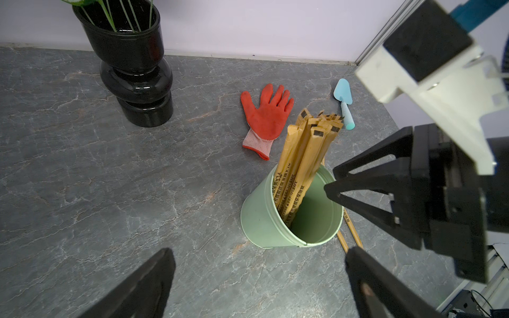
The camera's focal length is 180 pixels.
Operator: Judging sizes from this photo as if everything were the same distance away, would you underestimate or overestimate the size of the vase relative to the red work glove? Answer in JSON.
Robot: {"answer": "overestimate"}
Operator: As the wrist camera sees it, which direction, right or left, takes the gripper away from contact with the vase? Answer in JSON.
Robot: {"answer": "right"}
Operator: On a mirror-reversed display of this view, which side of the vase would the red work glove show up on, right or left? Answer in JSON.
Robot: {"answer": "left"}
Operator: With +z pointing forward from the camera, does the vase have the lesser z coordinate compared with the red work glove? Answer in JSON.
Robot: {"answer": "yes"}
